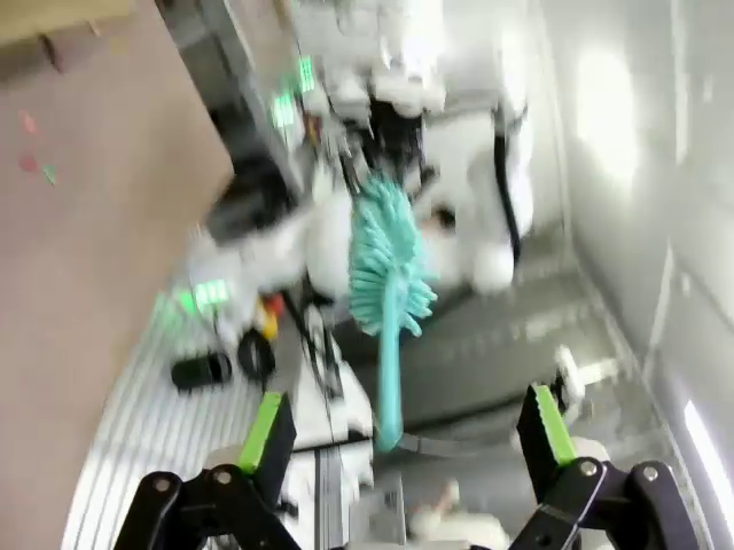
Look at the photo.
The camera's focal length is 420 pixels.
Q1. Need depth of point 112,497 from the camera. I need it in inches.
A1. 19.9 in

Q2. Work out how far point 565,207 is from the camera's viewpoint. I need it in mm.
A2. 3786 mm

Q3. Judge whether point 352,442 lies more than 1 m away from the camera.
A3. no

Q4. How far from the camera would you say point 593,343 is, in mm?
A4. 2784 mm

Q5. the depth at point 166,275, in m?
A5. 0.620 m

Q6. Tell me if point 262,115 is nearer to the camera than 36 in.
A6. no

